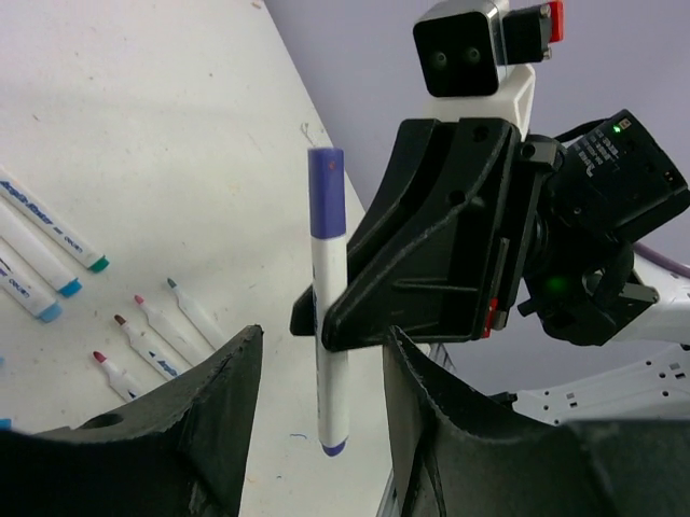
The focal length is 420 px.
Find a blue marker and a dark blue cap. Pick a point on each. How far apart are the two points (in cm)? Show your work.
Blue marker: at (29, 295), depth ~ 22.4 cm
Dark blue cap: at (327, 164), depth ~ 13.4 cm
Gap across the image ~ 17.3 cm
Depth gap = 22.4 - 13.4 = 9.0 cm
Straight-line distance = sqrt(gap across the image**2 + depth gap**2) = sqrt(17.3**2 + 9.0**2) = 19.5 cm
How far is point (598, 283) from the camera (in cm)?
26.5
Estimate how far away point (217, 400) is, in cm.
8.8
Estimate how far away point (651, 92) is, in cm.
61.8
